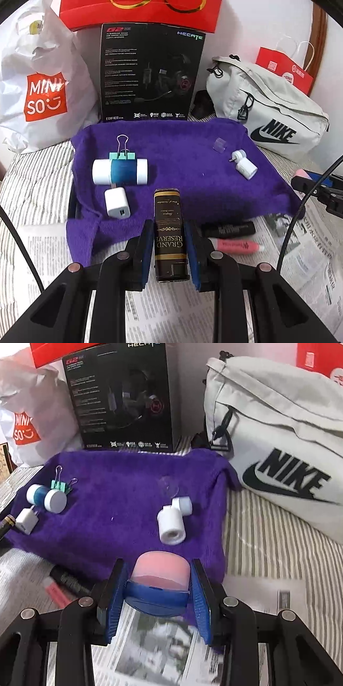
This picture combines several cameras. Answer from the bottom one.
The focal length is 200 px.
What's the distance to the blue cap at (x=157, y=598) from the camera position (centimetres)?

9.8 centimetres

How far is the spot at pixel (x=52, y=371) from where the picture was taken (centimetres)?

29.9 centimetres

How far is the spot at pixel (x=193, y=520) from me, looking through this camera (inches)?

9.8 inches

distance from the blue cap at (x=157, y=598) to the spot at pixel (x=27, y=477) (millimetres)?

452 millimetres

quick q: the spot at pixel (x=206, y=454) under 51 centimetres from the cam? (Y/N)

Y

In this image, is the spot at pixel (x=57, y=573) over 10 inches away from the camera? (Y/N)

N

